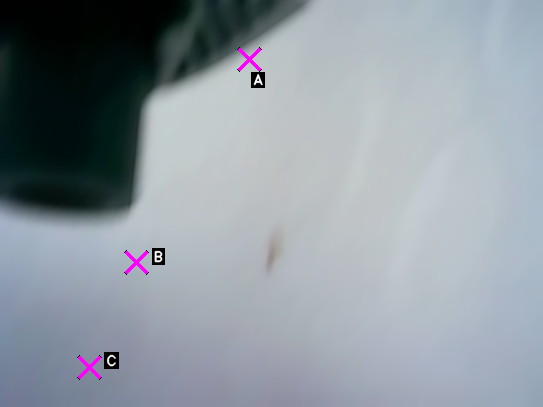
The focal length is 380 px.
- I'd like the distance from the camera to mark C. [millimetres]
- Roughly 75 millimeters from the viewpoint.
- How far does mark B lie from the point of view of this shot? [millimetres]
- 77 millimeters.
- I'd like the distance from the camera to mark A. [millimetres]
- 83 millimeters.
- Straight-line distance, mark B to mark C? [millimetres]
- Looks like 22 millimeters.
